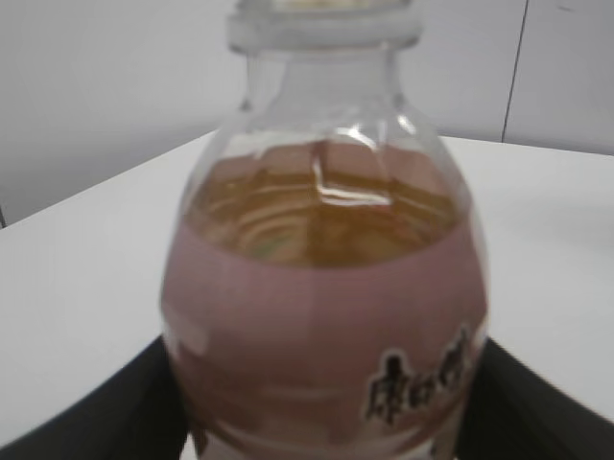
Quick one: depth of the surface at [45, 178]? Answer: 53 cm
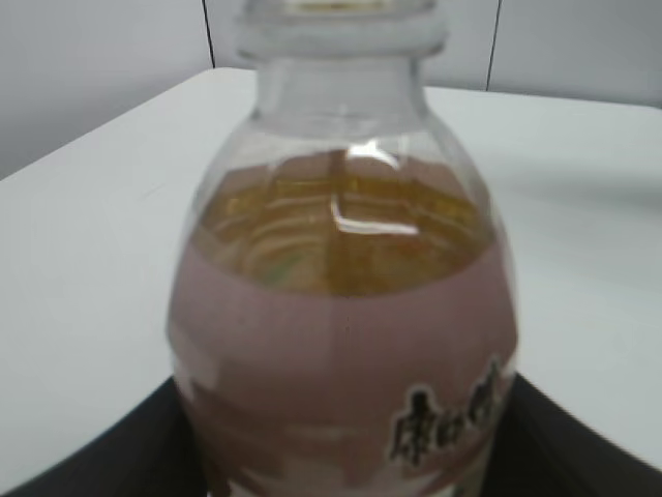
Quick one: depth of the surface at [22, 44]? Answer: 50 cm
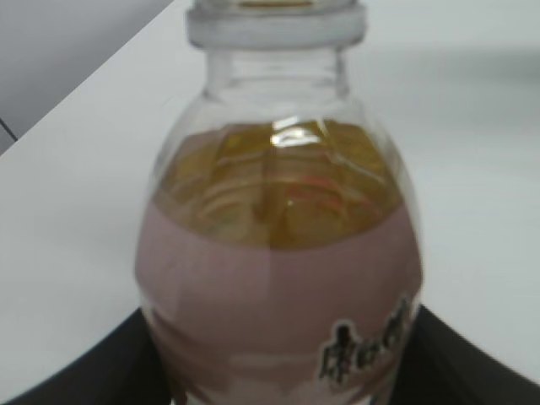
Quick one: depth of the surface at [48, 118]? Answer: 44 cm
